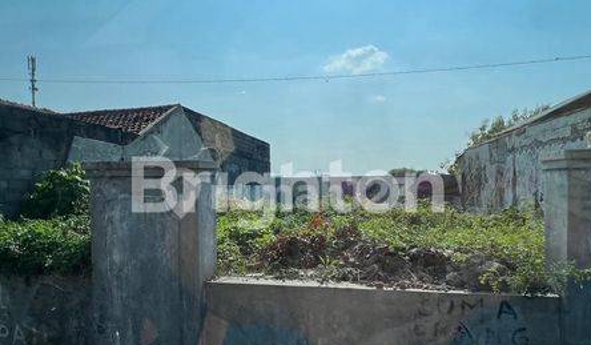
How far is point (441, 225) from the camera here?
570 cm

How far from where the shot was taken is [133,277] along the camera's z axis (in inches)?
142

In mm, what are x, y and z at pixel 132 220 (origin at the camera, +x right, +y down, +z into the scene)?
(-1400, 417, 3644)

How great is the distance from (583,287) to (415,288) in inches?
47.6

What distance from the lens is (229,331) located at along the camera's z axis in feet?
11.7

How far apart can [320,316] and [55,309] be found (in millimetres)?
2413

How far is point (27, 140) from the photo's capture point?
7931 millimetres

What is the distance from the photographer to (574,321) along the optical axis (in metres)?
3.22

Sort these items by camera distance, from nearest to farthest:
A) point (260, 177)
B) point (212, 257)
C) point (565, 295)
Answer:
point (565, 295)
point (212, 257)
point (260, 177)

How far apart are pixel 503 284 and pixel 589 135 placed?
1.67m

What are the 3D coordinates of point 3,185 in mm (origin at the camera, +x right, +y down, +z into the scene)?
(-5121, 246, 7437)

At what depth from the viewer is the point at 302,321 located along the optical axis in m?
3.47

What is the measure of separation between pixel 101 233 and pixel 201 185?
97 cm

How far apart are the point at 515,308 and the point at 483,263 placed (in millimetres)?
469

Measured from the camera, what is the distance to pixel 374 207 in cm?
768

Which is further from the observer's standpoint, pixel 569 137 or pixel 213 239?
pixel 569 137

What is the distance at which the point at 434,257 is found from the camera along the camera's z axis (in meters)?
3.92

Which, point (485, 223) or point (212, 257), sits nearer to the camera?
point (212, 257)

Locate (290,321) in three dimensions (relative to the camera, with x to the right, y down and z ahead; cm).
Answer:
(-4, 123, 348)

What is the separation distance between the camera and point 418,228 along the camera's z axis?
5.50m

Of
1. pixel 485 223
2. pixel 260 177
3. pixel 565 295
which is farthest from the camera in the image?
pixel 260 177

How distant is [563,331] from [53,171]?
8151 mm

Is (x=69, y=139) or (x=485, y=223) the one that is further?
(x=69, y=139)
